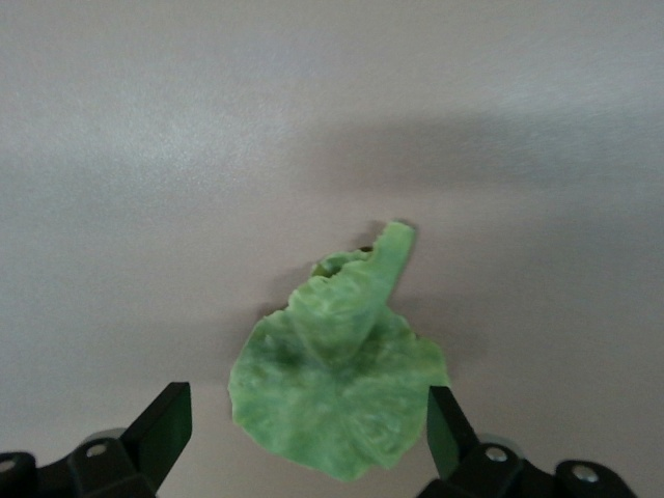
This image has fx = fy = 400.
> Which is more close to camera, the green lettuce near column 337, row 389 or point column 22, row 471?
point column 22, row 471
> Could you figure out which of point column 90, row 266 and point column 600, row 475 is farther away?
point column 90, row 266
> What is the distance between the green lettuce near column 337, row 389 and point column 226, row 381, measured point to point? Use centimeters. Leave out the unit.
6.0
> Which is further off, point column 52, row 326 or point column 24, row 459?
point column 52, row 326
